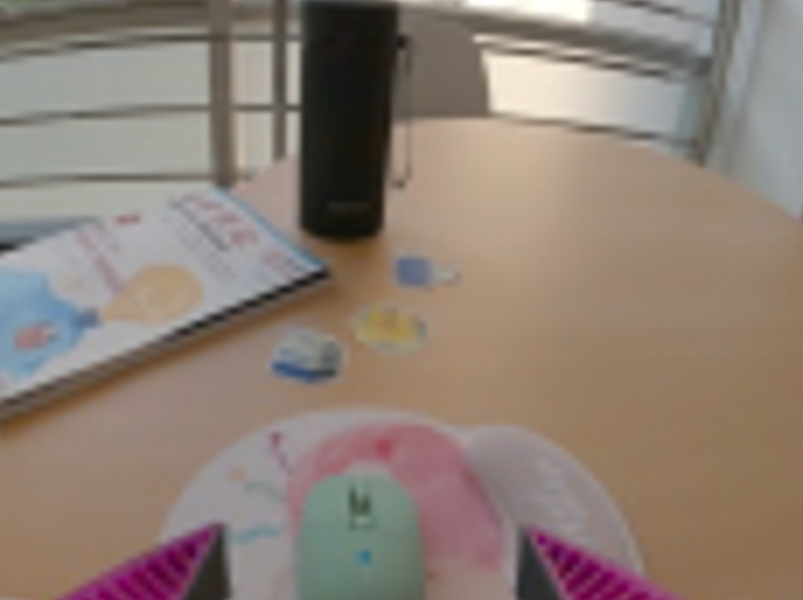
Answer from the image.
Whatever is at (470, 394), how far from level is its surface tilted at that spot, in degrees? Approx. 0 deg.
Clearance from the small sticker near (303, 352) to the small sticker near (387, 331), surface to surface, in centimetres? Approx. 2.2 cm.
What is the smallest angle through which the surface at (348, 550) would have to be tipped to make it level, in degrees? Approx. 13 deg.
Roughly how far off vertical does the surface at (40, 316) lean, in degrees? Approx. 89 deg.
